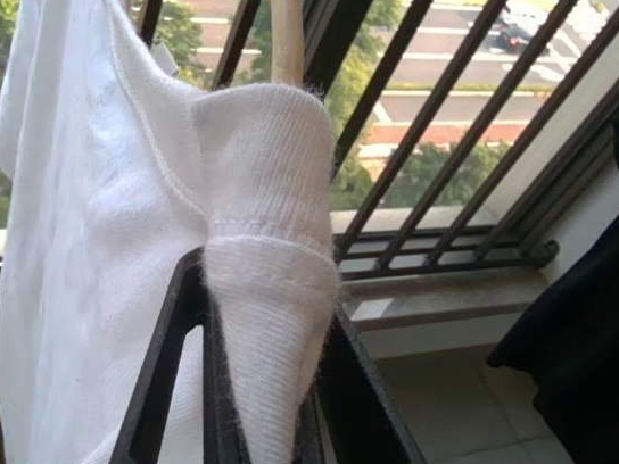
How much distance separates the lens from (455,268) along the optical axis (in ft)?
5.55

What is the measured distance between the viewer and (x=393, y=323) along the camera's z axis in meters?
1.57

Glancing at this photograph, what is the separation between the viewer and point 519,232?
177.3 cm

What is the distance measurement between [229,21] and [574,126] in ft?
2.65

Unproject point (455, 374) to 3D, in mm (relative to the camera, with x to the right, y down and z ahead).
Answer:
(352, 358, 1896)

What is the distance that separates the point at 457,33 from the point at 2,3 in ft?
2.58

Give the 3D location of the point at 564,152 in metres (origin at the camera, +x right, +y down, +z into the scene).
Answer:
(0.496, -0.153, 1.597)

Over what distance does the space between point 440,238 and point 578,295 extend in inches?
26.09

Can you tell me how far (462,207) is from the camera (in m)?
1.68

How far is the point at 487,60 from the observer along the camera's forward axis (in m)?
1.44

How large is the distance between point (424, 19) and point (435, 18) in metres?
0.02

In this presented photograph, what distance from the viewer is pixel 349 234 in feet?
5.19

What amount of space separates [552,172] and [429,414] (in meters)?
0.60

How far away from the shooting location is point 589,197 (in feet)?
5.60

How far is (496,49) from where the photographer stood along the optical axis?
142.3 cm

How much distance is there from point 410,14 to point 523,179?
54.7 cm

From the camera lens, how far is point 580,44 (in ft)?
4.86

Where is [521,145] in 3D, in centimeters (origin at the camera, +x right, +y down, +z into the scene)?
(41.0, -16.9, 158.2)
